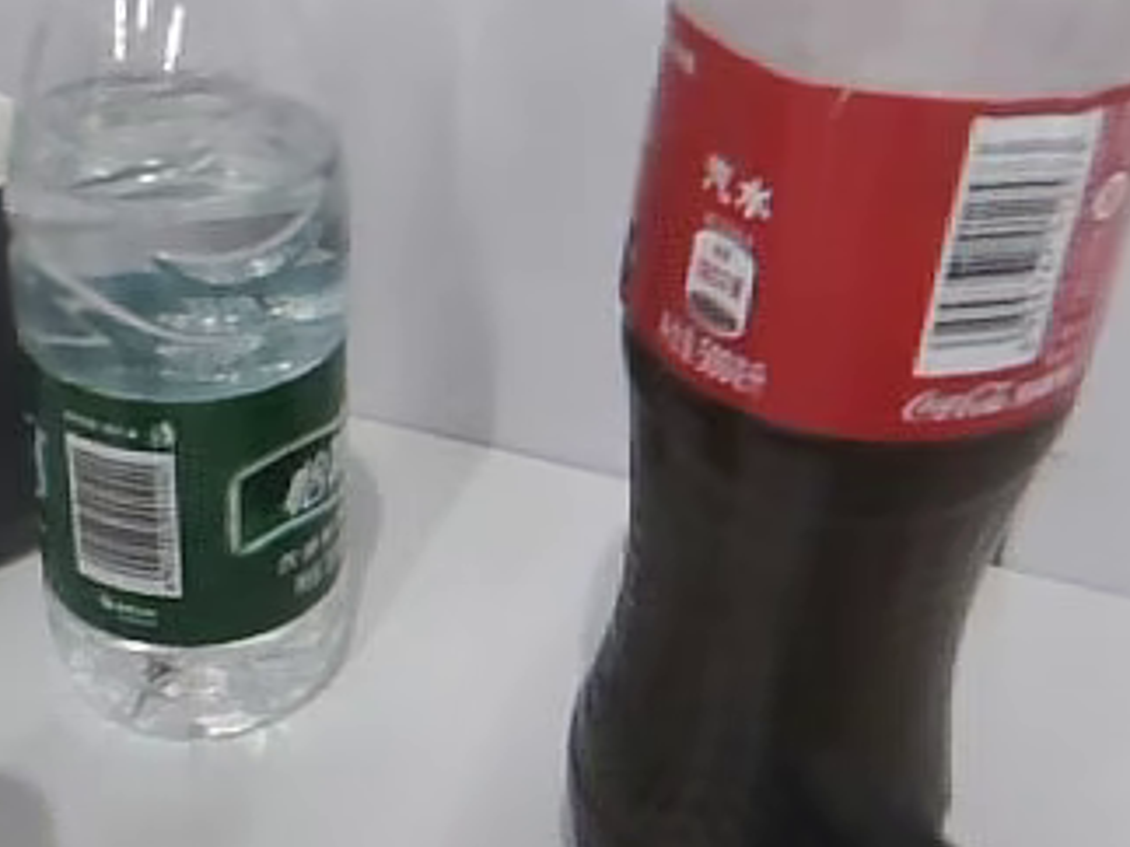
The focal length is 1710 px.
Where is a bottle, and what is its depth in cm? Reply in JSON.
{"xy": [173, 173], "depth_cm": 26.7}
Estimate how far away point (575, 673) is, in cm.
33.9
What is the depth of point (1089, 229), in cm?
19.9
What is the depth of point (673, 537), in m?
0.242
